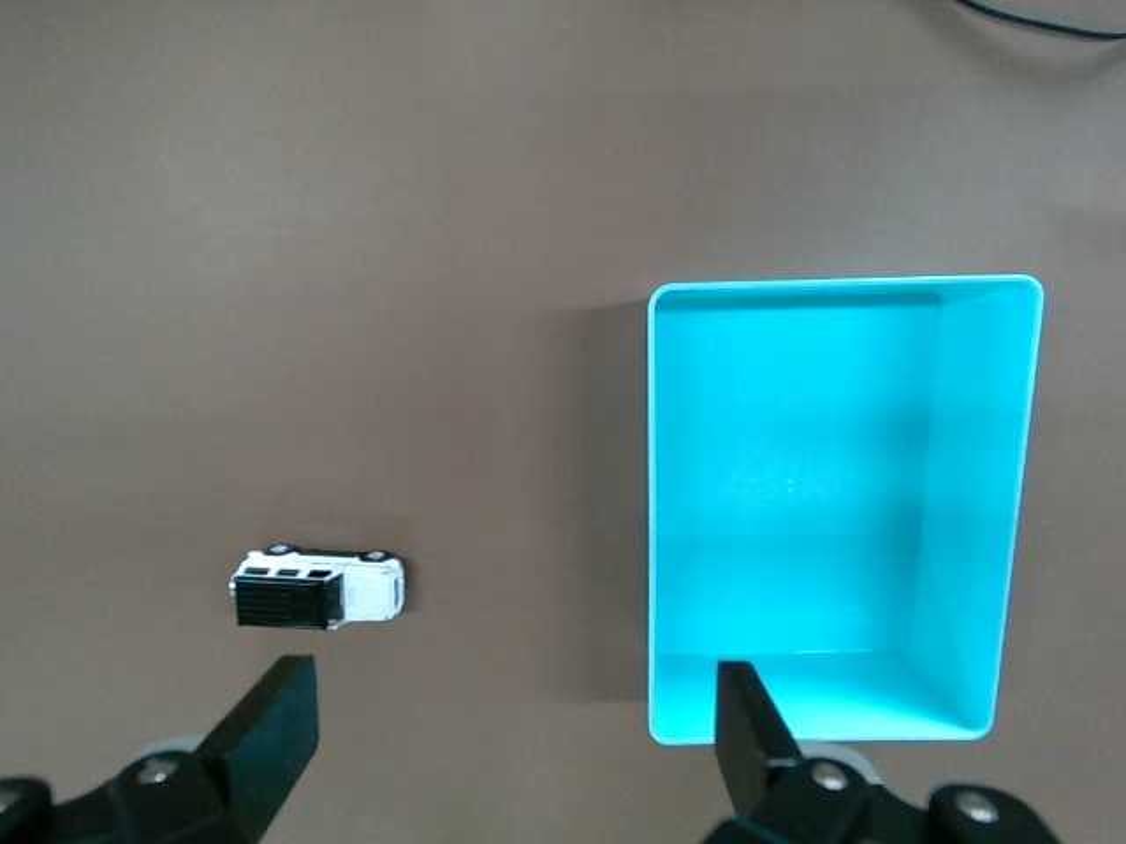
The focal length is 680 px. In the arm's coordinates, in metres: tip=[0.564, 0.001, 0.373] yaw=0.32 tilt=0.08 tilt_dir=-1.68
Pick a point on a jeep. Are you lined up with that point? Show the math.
Jeep: pixel (322, 589)
Going straight down, the gripper lands at: (563, 413)
Offset right in the picture: about -0.182 m
Offset up in the picture: about -0.126 m
Picture right, in the arm's axes = (cos(yaw), sin(yaw)) = (cos(0.32), sin(0.32)) = (0.949, 0.315)
Picture up, in the arm's axes = (-sin(yaw), cos(yaw)) = (-0.315, 0.949)
Move = offset right * picture right + offset up * picture up = -0.182 * (0.949, 0.315) + (-0.126) * (-0.315, 0.949) = (-0.133, -0.177) m
New position = tip + move = (0.564, 0.001) + (-0.133, -0.177) = (0.431, -0.176) m
Distance to move = sqrt((-0.133)^2 + (-0.177)^2) = 0.221 m
Lined up (within 0.02 m)? 0.221 >= 0.02, so no
